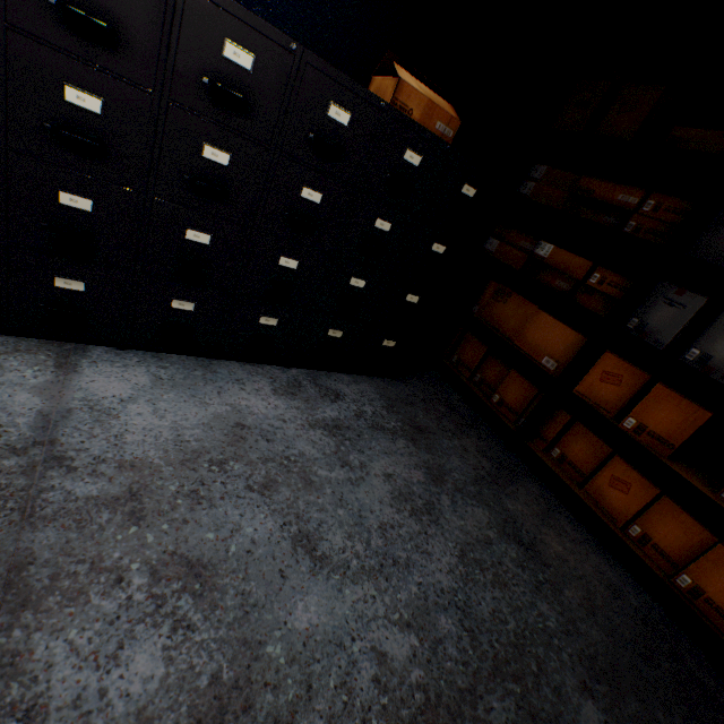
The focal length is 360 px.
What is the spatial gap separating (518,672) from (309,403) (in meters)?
1.29

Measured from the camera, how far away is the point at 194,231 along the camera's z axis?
1.46 m

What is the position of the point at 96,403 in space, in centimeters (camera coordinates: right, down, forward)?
(-96, 15, 131)

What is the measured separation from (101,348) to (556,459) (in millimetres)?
2464

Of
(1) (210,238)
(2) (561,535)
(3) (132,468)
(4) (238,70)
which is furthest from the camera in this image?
(2) (561,535)

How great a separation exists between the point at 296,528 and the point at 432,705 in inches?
23.4

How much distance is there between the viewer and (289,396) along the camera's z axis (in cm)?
183

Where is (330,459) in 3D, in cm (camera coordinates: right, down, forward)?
(-13, 42, 157)

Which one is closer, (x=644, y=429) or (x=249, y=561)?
(x=249, y=561)

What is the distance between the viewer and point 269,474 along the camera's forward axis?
1365mm

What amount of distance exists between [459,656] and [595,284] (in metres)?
1.95

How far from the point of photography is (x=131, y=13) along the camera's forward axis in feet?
3.49

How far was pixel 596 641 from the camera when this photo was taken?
1.35 meters

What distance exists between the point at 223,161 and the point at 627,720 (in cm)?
233

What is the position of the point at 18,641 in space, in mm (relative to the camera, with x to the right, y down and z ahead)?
(-702, 573, 740)

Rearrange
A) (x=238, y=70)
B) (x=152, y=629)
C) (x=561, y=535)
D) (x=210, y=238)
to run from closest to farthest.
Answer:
1. (x=152, y=629)
2. (x=238, y=70)
3. (x=210, y=238)
4. (x=561, y=535)

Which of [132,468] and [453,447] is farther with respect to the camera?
[453,447]

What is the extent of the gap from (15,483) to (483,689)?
56.2 inches

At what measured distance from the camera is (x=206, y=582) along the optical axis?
3.20ft

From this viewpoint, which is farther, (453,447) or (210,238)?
(453,447)

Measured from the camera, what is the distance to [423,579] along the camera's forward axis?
126 centimetres

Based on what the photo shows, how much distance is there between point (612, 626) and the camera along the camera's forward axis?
1.44m

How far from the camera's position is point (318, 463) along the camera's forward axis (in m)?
1.52
